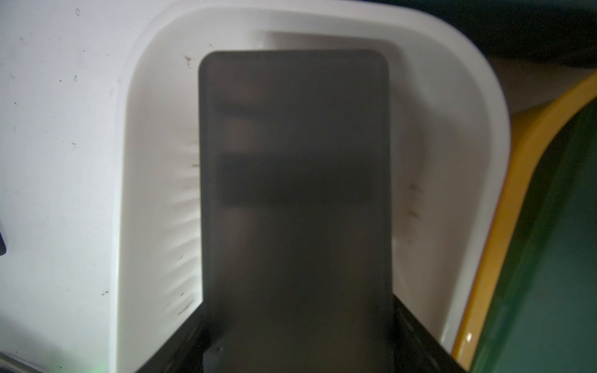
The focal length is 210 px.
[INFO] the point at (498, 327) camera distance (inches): 4
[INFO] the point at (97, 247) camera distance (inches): 8
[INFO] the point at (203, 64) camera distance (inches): 3
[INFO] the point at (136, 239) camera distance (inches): 4
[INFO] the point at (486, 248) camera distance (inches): 3
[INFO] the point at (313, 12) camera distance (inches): 3
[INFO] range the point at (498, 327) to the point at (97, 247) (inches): 11
